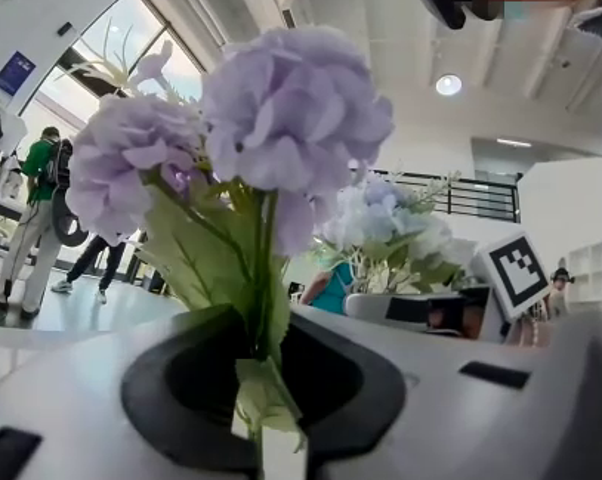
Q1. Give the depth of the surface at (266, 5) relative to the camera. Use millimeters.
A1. 2546mm

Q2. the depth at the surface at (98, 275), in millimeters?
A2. 2589mm

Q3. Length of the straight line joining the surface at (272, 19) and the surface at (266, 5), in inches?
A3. 12.4in

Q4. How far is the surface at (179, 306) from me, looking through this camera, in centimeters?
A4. 327.8cm

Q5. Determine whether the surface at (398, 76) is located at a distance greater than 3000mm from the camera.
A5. yes

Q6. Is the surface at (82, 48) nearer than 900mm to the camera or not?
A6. no

